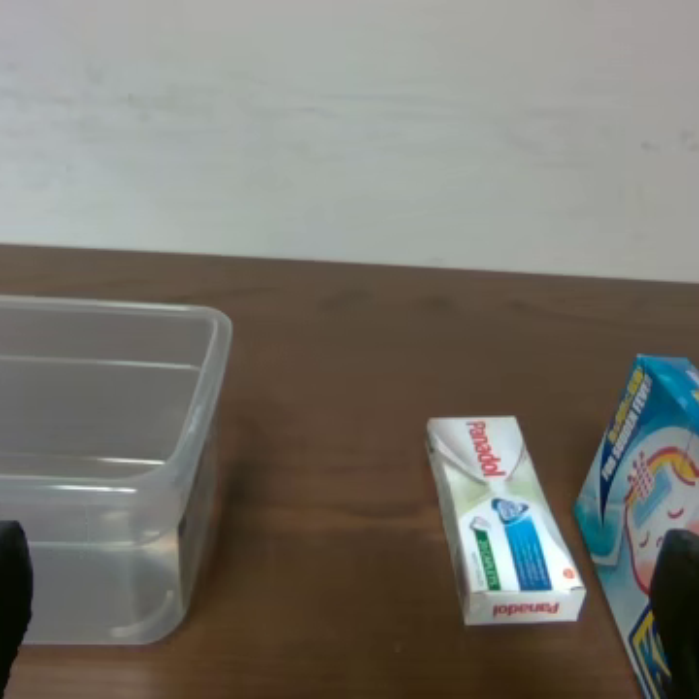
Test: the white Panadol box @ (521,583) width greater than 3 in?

No

